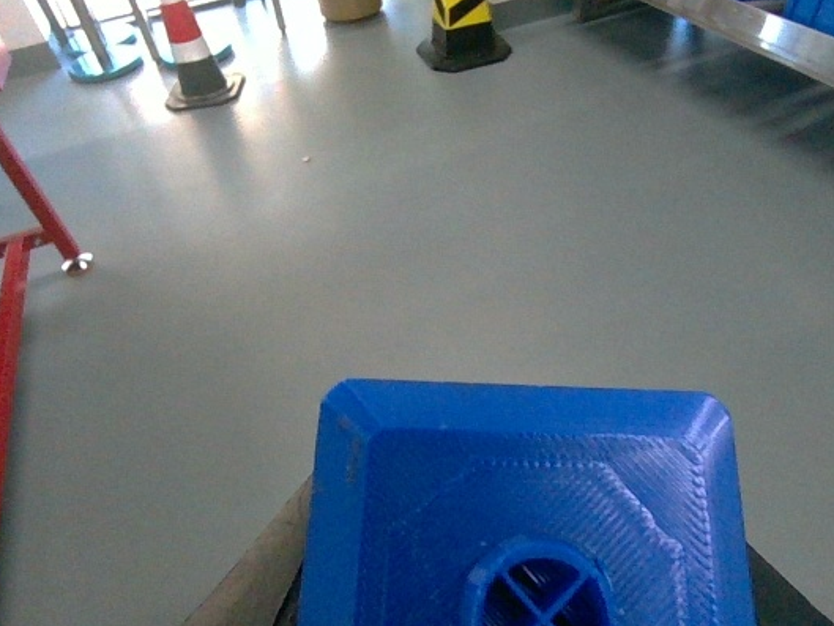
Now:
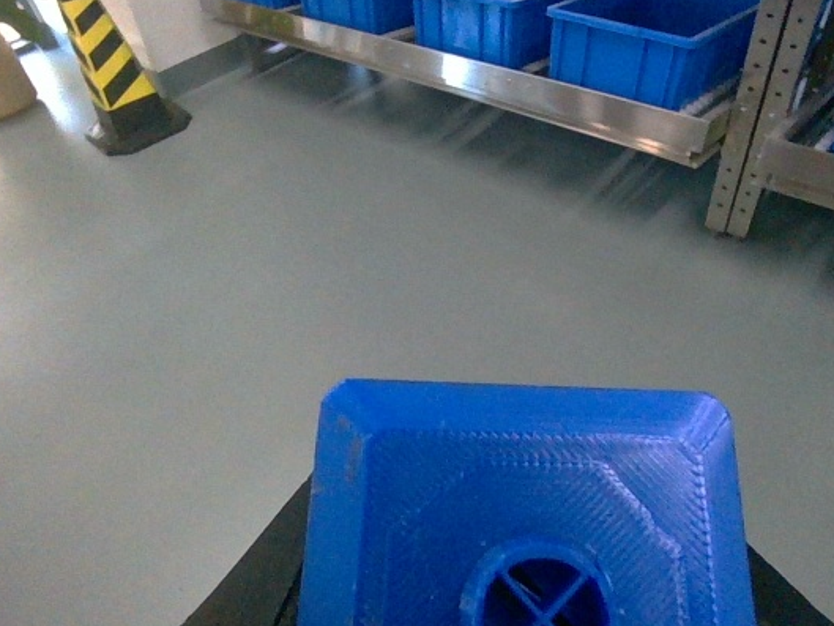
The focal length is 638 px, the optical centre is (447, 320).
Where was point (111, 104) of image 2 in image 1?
[450, 24]
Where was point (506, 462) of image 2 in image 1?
moved
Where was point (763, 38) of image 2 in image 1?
out of view
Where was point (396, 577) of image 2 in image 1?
on the gripper
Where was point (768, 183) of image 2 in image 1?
out of view
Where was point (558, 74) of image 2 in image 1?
out of view
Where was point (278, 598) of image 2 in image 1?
on the gripper
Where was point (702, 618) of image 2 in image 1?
on the gripper
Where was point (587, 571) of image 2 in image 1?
on the gripper
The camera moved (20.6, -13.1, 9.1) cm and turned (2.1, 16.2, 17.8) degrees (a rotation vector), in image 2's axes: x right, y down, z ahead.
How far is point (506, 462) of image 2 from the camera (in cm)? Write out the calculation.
Same point in image 1: it moved, so can't triangulate
Estimated depth ≈ 6.6 cm
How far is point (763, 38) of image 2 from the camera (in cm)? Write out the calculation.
Same point in image 1: out of view, so can't triangulate
Estimated depth ≈ 128.3 cm
